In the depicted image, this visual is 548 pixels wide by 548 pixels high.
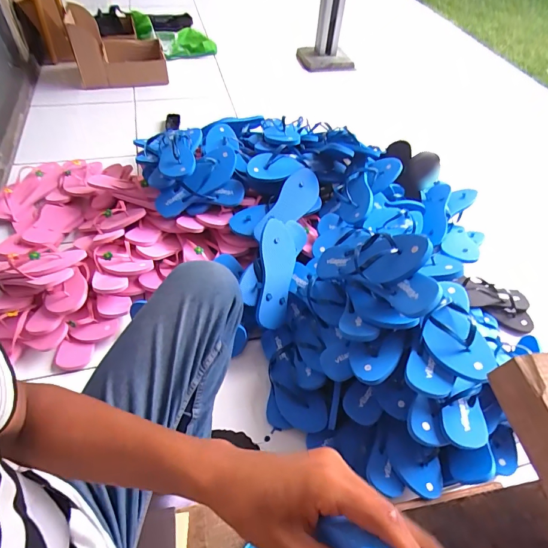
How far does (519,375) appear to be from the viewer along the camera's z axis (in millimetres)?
247

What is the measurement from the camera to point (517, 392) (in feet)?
0.809

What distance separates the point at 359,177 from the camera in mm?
921

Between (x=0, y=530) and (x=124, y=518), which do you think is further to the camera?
(x=124, y=518)

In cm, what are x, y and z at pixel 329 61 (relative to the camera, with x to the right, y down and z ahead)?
(25.4, -97.3, 168.3)

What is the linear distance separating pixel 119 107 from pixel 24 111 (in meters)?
0.305

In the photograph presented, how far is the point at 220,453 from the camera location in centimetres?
28.2

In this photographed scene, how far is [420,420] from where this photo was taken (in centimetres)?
60.6

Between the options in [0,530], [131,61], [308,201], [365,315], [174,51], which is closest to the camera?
[0,530]

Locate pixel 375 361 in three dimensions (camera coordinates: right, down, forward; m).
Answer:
(0.176, 0.151, 0.636)

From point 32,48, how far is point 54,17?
143 millimetres

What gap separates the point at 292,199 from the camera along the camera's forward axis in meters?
0.904

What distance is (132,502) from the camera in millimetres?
448

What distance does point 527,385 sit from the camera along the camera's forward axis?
241 mm

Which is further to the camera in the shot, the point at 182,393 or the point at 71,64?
the point at 71,64

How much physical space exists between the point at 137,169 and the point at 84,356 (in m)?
0.586

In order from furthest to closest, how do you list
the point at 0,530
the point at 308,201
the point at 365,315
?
the point at 308,201
the point at 365,315
the point at 0,530

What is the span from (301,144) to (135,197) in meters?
0.460

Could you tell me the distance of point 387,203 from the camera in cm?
100.5

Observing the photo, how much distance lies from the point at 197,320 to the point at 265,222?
17.00 inches

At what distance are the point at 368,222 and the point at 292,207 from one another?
0.207 metres

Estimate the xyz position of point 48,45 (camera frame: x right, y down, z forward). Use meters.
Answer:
(-0.868, -0.879, 1.409)
